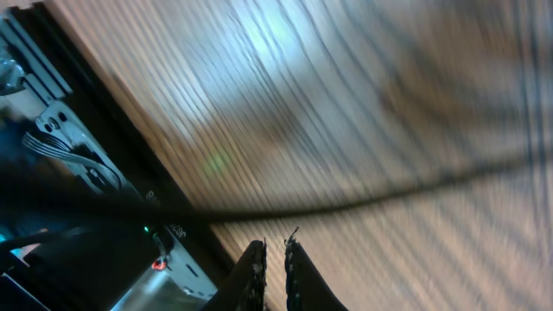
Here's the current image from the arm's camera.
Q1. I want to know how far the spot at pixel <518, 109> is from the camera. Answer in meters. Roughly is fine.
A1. 0.09

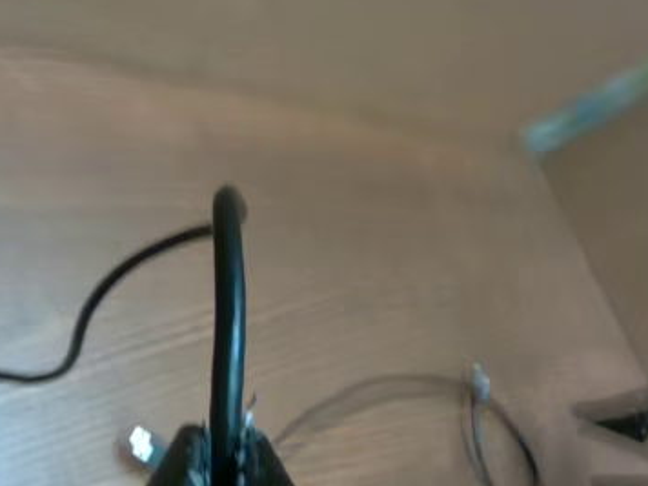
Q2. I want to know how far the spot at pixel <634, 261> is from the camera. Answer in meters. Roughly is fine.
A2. 1.04

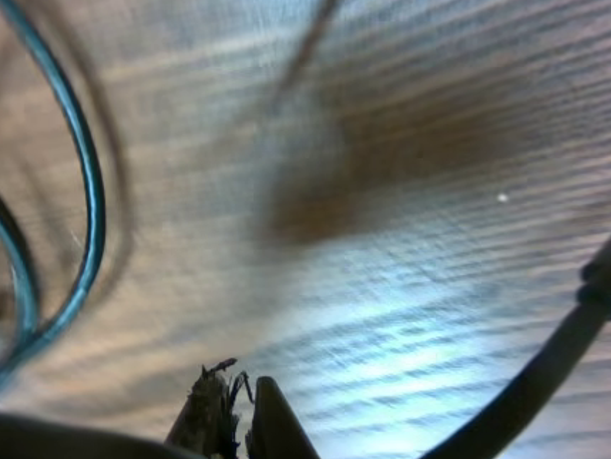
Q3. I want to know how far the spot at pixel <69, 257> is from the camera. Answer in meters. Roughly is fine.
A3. 0.14

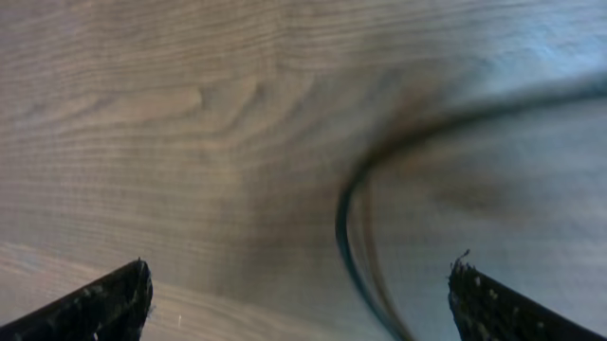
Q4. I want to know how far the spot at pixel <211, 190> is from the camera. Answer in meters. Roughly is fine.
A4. 0.17

